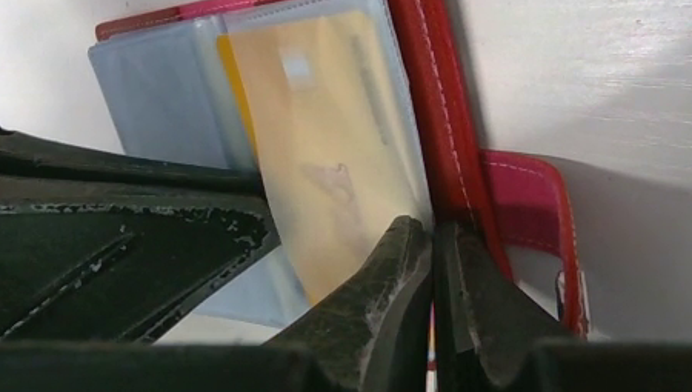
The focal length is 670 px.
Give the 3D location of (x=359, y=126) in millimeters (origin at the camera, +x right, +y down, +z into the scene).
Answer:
(3, -16, 150)

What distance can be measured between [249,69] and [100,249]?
0.194 feet

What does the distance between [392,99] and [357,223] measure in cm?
3.6

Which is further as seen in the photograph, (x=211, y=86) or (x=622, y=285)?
(x=211, y=86)

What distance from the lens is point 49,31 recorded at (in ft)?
0.939

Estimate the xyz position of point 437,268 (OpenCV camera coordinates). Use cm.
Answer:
(1.7, 1.3, 12.5)

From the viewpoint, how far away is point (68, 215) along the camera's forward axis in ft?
0.574

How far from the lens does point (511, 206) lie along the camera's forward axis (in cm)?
13.5

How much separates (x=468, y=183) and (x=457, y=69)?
0.079 feet

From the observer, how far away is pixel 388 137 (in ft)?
0.477

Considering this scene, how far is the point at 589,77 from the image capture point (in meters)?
0.113

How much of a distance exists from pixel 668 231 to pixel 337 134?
0.077m

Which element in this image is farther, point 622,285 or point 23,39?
point 23,39

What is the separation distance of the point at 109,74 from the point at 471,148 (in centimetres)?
14.5

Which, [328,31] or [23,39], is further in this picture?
[23,39]

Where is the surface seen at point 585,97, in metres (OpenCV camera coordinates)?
(0.044, -0.018, 0.115)

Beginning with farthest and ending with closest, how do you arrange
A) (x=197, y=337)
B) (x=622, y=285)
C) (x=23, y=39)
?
(x=23, y=39) → (x=197, y=337) → (x=622, y=285)

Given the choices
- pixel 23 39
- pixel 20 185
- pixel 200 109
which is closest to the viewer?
pixel 20 185

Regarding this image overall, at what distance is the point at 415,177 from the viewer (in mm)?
144

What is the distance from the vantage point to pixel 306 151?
16.7 cm

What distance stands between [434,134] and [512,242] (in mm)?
28

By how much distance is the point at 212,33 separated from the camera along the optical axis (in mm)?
180

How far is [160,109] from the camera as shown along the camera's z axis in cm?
21.5
